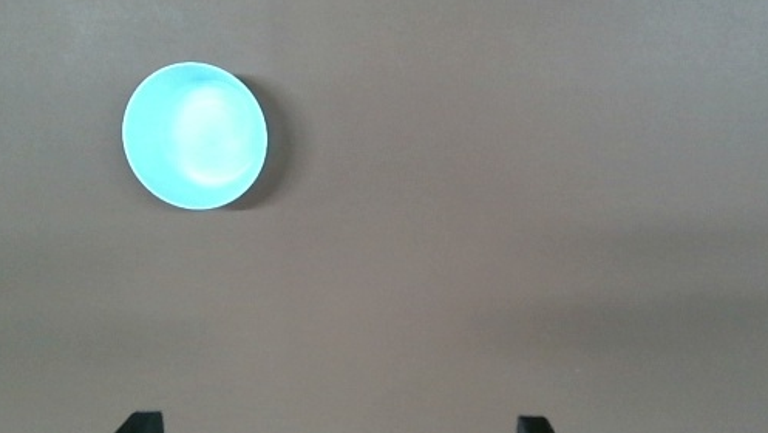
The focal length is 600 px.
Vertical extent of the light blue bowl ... 1.5 inches
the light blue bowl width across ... 4.7 inches
